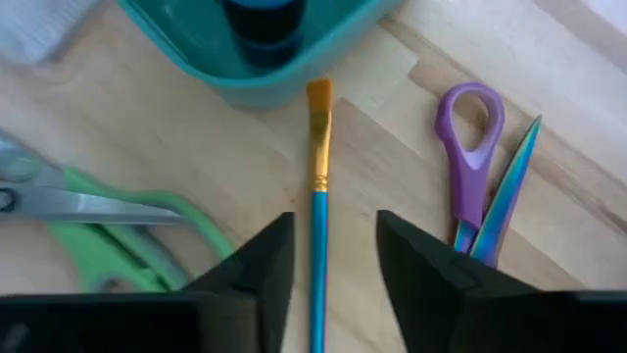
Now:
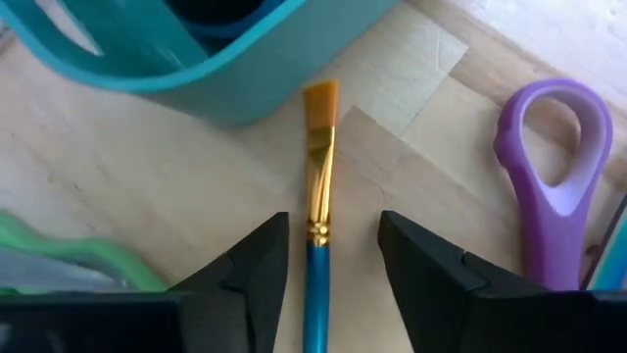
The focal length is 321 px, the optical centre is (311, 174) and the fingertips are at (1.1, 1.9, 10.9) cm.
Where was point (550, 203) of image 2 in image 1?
[467, 162]
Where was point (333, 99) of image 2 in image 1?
[329, 93]
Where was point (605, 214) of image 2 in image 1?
[500, 170]
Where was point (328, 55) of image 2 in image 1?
[328, 61]
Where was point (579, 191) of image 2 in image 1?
[484, 154]
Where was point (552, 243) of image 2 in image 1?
[467, 188]
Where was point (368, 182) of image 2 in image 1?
[352, 149]
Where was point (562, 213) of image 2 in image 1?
[474, 167]
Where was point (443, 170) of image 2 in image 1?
[402, 141]
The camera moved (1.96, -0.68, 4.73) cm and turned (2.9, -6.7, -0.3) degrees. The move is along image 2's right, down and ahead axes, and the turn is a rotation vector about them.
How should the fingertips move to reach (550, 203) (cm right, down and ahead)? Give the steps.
Same point in image 1: (467, 162)
Lens distortion: small
With the camera's turn undone = (467, 162) rotated by (-2.9, 6.7, 0.3) degrees = (516, 179)
Parallax in x = 516 − 550 = -34 px
Pixels from centre = 516 − 311 = 205 px
Depth = (focal length × move right − pixels from centre × move ahead) ÷ parallax = (321 × 1.96 − 205 × 4.73) ÷ (-34) = (629.16 − 969.65) ÷ (-34) = -340.49 ÷ (-34) = 10.0 cm
Right of the camera = (x − centre x) × depth ÷ focal length = (550 − 311) × 10.0 ÷ 321 = 7.4 cm
Down from the camera = (y − centre y) × depth ÷ focal length = (203 − 174) × 10.0 ÷ 321 = 0.9 cm
From the fingertips = (right, down, depth) − fingertips = (7.4, 0.9, 10.0) − (1.1, 1.9, 10.9) = (6.3, -1.0, -0.9) cm
Between the fingers? no
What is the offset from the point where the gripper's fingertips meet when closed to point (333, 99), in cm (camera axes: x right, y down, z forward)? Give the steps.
Same point in image 1: (329, 93)
Lens distortion: small
With the camera's turn undone = (329, 93) rotated by (-2.9, 6.7, 0.3) degrees = (367, 109)
Parallax in x = 367 − 333 = 34 px
Pixels from centre = 367 − 311 = 56 px
Depth = (focal length × move right − pixels from centre × move ahead) ÷ parallax = (321 × 1.96 − 56 × 4.73) ÷ 34 = (629.16 − 264.88) ÷ 34 = 364.28 ÷ 34 = 10.7 cm
Right of the camera = (x − centre x) × depth ÷ focal length = (333 − 311) × 10.7 ÷ 321 = 0.7 cm
Down from the camera = (y − centre y) × depth ÷ focal length = (99 − 174) × 10.7 ÷ 321 = -2.5 cm
From the fingertips = (right, down, depth) − fingertips = (0.7, -2.5, 10.7) − (1.1, 1.9, 10.9) = (-0.4, -4.4, -0.2) cm
Between the fingers? no
